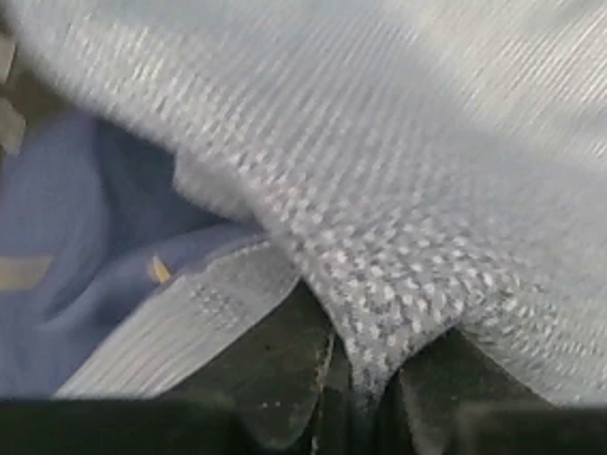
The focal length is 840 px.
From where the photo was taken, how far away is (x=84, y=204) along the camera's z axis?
299 mm

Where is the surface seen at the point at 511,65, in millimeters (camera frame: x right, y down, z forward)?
(66, -51, 256)

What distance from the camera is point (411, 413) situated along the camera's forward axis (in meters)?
0.07

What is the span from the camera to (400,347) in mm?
94

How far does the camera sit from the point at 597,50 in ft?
0.85

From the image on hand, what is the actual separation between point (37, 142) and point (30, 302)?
5.7 centimetres

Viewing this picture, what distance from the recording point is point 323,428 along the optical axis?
76mm

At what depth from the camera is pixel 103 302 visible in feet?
0.98

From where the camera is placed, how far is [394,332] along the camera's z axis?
98 mm

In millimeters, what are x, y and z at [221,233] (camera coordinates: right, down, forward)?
(-27, 2, 287)

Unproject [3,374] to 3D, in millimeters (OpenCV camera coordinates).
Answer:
(-107, 52, 316)

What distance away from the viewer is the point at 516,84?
256mm

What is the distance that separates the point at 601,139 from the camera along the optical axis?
0.26 metres
